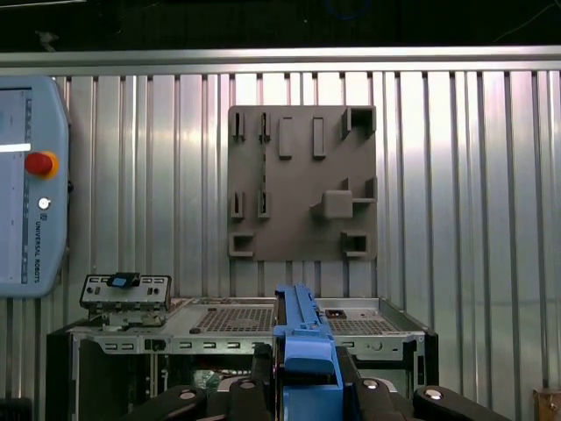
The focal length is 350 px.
Operator: At what distance from the camera does the teach pendant located at (26, 192) appear, in millimetres? A rough figure will do. Just the number.
Robot: 449
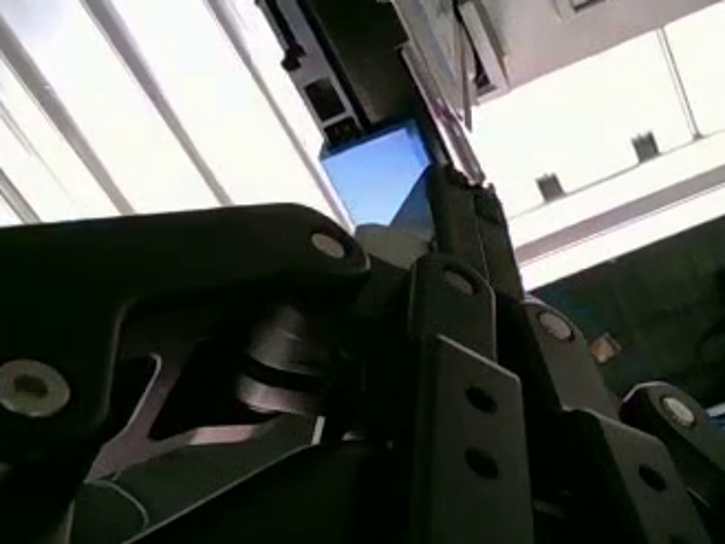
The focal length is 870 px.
Operator: At what distance from the camera does the surface at (265, 329) appear, in millimetres? A rough figure will do. Just the number.
Robot: 111
